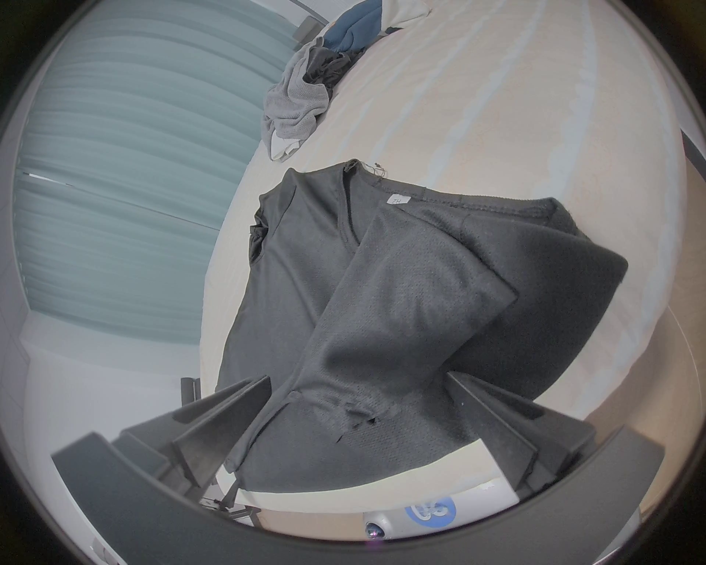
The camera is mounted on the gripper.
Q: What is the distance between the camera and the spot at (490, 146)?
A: approximately 9.0 cm
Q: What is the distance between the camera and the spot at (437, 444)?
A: approximately 7.4 cm
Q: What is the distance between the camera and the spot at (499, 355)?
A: approximately 7.0 cm
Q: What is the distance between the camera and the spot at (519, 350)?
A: approximately 6.4 cm
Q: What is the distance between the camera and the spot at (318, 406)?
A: approximately 12.2 cm
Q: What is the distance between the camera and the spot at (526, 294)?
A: approximately 6.7 cm
